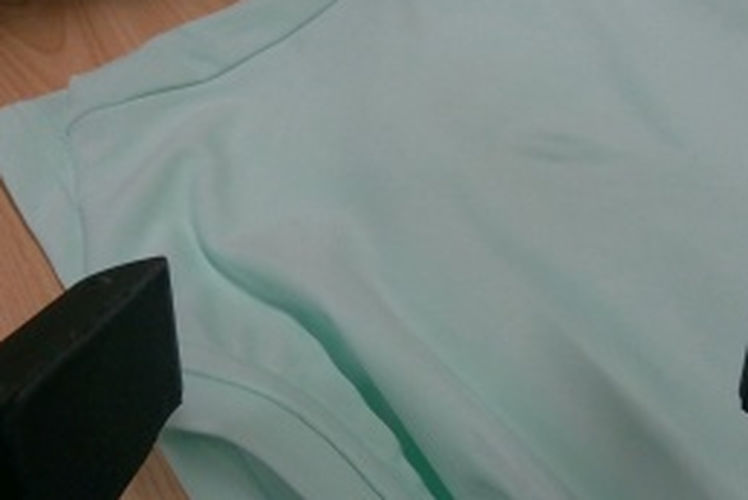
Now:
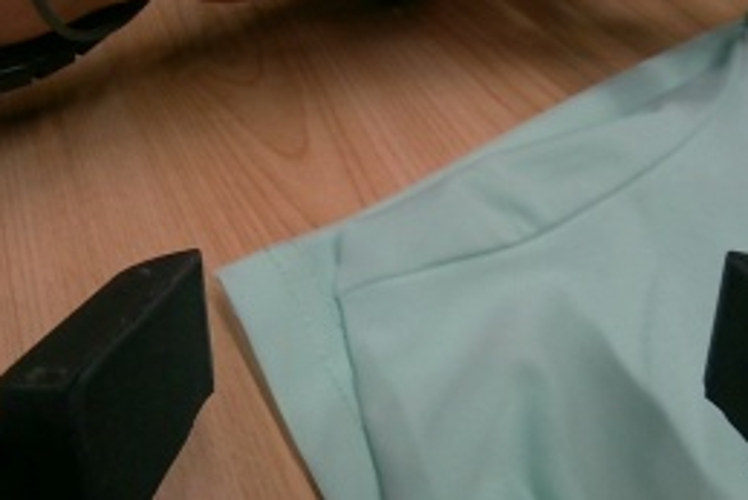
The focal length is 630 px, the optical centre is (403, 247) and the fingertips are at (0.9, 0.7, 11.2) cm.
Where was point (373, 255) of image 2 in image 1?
[93, 95]
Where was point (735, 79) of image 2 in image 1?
out of view
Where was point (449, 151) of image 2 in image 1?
[168, 27]
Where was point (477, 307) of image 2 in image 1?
[170, 123]
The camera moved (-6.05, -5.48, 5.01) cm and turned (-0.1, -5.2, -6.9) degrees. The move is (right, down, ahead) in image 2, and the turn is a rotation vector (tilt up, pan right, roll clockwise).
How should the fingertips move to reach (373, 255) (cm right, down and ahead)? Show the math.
In image 1: (93, 95)
Lens distortion: small
Without the rotation = (93, 95) rotated by (0.1, 5.2, 6.9) degrees = (180, 68)
Disparity in x = 180 − 373 = -193 px
Pixels from centre = 180 − 403 = -223 px
Depth = (focal length × move right − pixels from centre × move ahead) ÷ disparity = (630 × (-6.05) − (-223) × 5.01) ÷ (-193) = (-3811.5 − (-1117.23)) ÷ (-193) = -2694.27 ÷ (-193) = 14.0 cm
Right of the camera = (x − centre x) × depth ÷ focal length = (373 − 403) × 14.0 ÷ 630 = -0.7 cm
Down from the camera = (y − centre y) × depth ÷ focal length = (255 − 247) × 14.0 ÷ 630 = 0.2 cm
From the fingertips = (right, down, depth) − fingertips = (-0.7, 0.2, 14.0) − (0.9, 0.7, 11.2) = (-1.6, -0.5, 2.8) cm
Between the fingers? no
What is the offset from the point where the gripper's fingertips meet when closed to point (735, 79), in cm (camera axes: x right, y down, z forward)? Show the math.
In image 1: out of view, so can't triangulate
Depth by eye ≈ 15.8 cm
Right of the camera = (x − centre x) × depth ÷ focal length = (735 − 403) × 15.8 ÷ 630 = 8.3 cm
Down from the camera = (y − centre y) × depth ÷ focal length = (79 − 247) × 15.8 ÷ 630 = -4.2 cm
From the fingertips = (right, down, depth) − fingertips = (8.3, -4.2, 15.8) − (0.9, 0.7, 11.2) = (7.4, -4.9, 4.6) cm
Between the fingers? no
